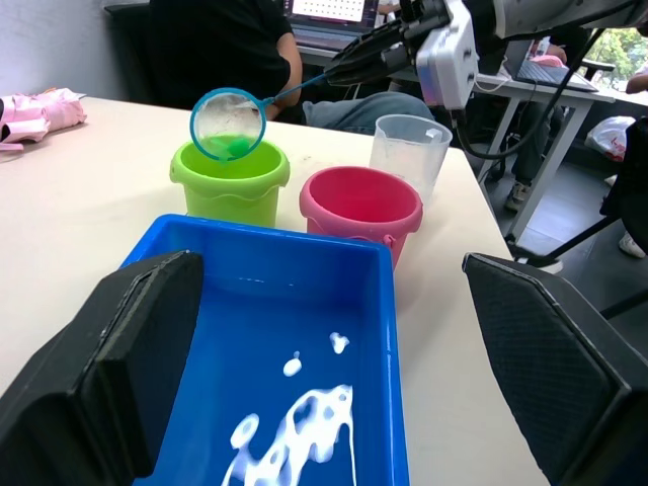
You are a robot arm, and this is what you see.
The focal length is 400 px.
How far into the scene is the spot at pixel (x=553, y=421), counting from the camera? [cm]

Maybe 6.6cm.

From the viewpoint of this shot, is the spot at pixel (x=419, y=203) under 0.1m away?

no

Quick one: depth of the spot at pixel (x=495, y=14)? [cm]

Somewhere near 28.5cm.

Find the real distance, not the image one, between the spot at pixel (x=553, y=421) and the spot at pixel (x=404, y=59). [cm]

They're about 30.5cm apart.

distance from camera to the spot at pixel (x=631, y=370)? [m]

It's about 0.057m away.

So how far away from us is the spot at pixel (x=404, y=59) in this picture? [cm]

Roughly 31.4cm.

